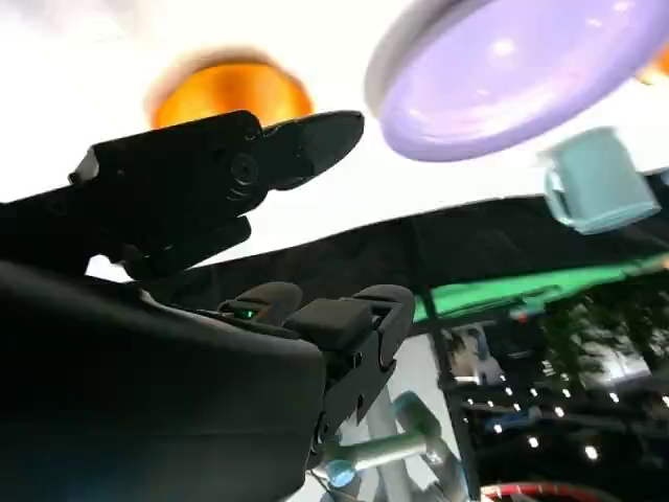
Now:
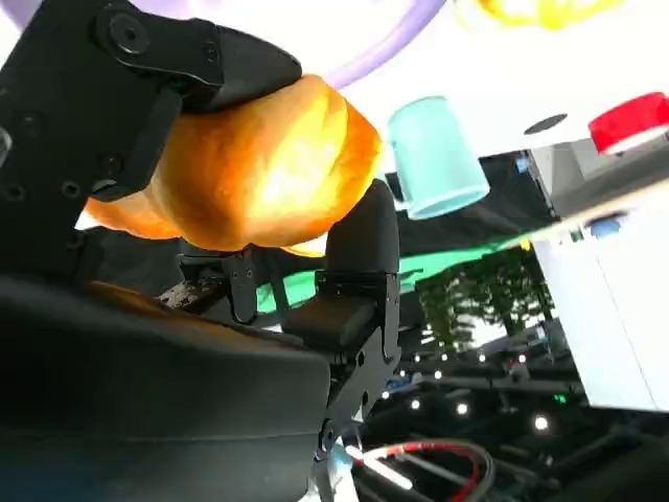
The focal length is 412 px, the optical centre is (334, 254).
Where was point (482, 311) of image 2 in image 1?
[614, 340]
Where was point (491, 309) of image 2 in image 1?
[625, 338]
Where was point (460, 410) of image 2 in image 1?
[586, 453]
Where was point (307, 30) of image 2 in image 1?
[523, 97]
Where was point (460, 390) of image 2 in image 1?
[586, 431]
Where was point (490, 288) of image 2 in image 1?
[623, 314]
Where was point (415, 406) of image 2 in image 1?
[533, 444]
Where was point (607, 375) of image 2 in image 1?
out of view
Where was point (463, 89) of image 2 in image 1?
[628, 121]
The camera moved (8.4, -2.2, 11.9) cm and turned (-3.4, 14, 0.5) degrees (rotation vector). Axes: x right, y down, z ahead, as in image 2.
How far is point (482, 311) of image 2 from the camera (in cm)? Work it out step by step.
Same point in image 1: (614, 340)
Lens distortion: small
With the camera's turn undone = (614, 340) rotated by (3.4, -14, -0.5) degrees = (484, 304)
Parallax in y = 304 - 311 = -7 px, too small to triangulate
Estimated depth: about 406.9 cm
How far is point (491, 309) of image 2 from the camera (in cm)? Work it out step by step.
Same point in image 1: (625, 338)
Lens distortion: small
With the camera's turn undone = (625, 338) rotated by (3.4, -14, -0.5) degrees = (493, 302)
Parallax in y = 302 - 309 = -7 px, too small to triangulate
Estimated depth: about 403.7 cm
